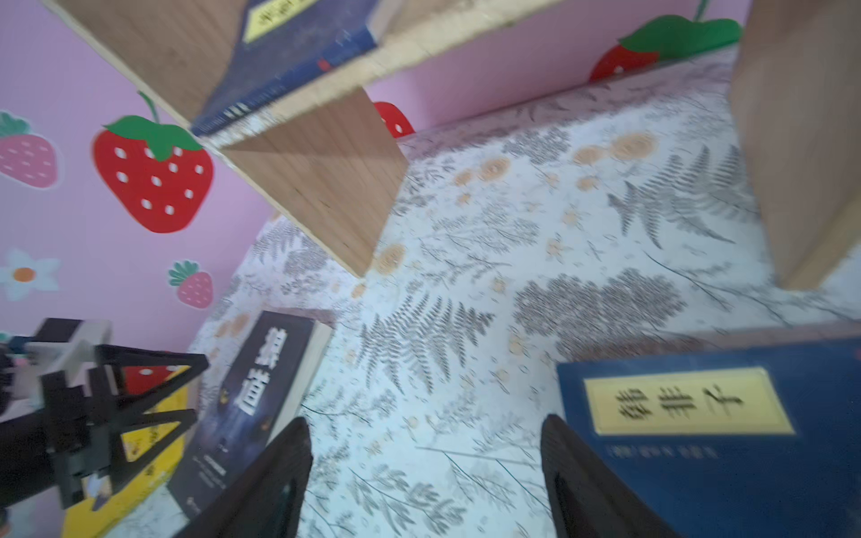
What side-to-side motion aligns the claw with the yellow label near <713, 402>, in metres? From here, 0.168 m right.
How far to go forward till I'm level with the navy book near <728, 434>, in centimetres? The navy book near <728, 434> is 4.6 cm ahead.
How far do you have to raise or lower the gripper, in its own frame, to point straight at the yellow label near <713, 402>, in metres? Go 0.058 m down.
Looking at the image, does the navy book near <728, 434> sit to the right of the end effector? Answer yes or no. yes
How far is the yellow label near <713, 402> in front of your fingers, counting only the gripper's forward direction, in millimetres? 58 mm ahead.
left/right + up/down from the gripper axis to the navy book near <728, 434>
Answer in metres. The gripper should go 0.169 m right and 0.067 m down.
